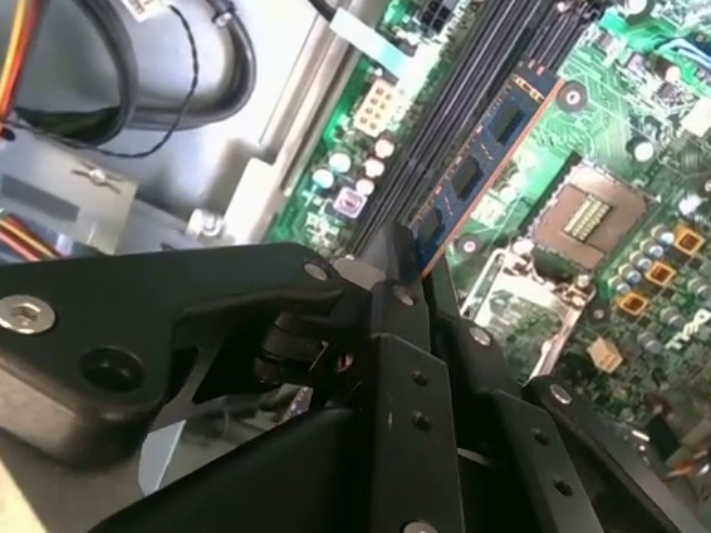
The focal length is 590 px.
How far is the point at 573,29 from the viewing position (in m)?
0.214

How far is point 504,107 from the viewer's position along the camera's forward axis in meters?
0.135

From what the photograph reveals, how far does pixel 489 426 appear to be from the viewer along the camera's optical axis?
92 millimetres

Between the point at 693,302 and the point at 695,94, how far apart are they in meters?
0.101

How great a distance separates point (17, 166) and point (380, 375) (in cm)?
17.6

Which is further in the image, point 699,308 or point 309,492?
point 699,308

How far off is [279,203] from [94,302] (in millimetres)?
191

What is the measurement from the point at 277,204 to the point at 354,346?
16.6 centimetres

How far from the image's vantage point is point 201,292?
0.089m

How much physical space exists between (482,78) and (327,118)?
0.063 m

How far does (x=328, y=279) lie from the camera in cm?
11.5

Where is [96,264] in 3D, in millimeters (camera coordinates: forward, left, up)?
(84, 36, 0)

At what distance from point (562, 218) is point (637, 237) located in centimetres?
3.8

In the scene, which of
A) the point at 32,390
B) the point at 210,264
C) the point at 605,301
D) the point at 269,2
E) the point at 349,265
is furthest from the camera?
the point at 605,301

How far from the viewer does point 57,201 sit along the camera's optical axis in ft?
0.699

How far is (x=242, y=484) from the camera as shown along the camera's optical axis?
6.9cm

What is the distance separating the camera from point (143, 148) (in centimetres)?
25.9

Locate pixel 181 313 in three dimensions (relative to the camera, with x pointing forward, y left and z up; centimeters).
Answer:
(8.4, 2.4, -0.7)

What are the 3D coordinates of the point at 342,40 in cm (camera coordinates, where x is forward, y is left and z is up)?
(23.2, 0.5, 8.8)

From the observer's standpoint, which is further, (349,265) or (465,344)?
(349,265)

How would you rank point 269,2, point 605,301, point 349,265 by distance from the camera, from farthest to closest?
point 605,301, point 269,2, point 349,265

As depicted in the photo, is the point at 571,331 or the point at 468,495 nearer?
the point at 468,495

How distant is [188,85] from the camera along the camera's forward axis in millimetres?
247
